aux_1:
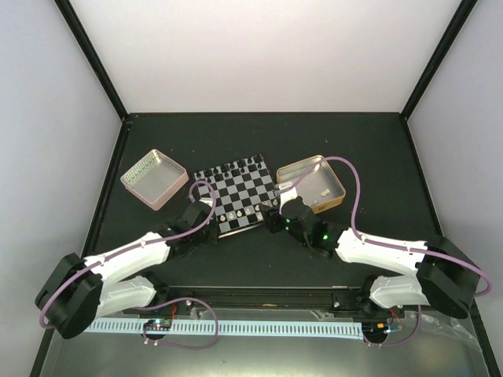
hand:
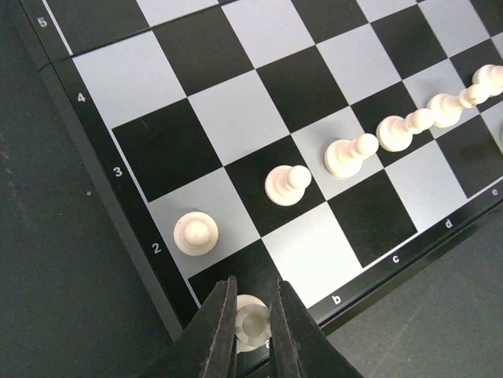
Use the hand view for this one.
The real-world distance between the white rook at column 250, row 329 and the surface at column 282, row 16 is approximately 12.8 centimetres.
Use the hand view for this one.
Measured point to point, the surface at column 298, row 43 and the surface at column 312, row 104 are 2.9 centimetres apart.
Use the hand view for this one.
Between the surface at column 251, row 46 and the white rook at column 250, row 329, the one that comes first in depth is the white rook at column 250, row 329.
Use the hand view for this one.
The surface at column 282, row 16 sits 13.6 centimetres from the camera.
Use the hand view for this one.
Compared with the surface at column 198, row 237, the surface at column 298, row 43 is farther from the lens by 4.3 centimetres.
